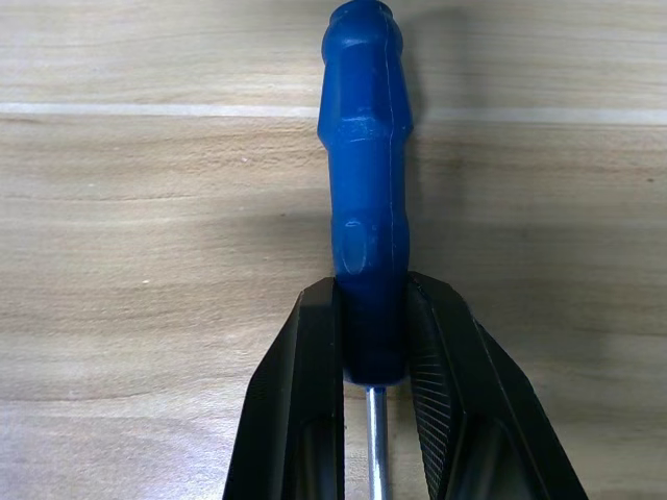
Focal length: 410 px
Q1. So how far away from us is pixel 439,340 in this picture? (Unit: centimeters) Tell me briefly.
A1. The camera sees pixel 439,340 at a depth of 6.9 centimeters.

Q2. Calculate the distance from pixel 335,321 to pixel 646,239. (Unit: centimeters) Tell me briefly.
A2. As the crow flies, pixel 335,321 to pixel 646,239 is 9.3 centimeters.

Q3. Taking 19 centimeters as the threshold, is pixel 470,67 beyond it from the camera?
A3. no

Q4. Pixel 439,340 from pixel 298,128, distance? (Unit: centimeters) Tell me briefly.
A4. Pixel 439,340 and pixel 298,128 are 7.5 centimeters apart.

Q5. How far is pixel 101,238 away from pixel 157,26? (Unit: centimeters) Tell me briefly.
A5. Taking depth into account, pixel 101,238 and pixel 157,26 are 6.7 centimeters apart.

